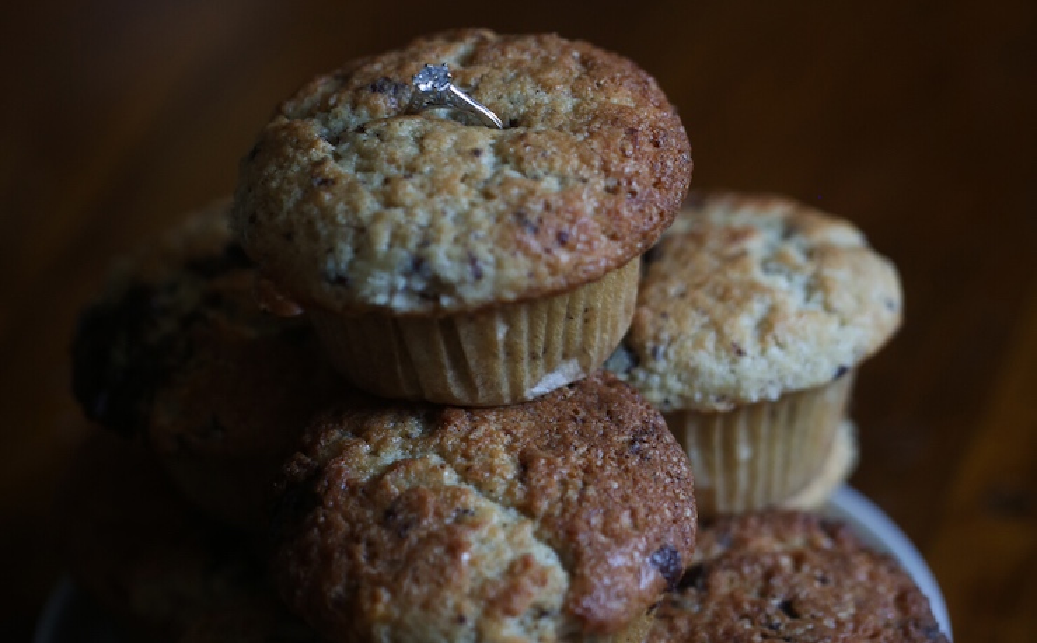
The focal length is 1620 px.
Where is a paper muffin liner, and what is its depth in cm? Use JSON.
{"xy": [485, 346], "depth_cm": 27.7}
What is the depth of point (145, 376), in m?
0.321
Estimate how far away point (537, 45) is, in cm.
30.0
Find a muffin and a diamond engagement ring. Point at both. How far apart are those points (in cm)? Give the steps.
Muffin: pixel (464, 215), depth ≈ 26.3 cm
Diamond engagement ring: pixel (447, 95), depth ≈ 28.3 cm
Offset in the image plane ≈ 2.2 cm
Depth offset = 28.3 − 26.3 = 2.0 cm
Total distance = √(offset in the image plane² + depth offset²) = √(2.2² + 2.0²) = 3.0 cm
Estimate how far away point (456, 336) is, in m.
0.275
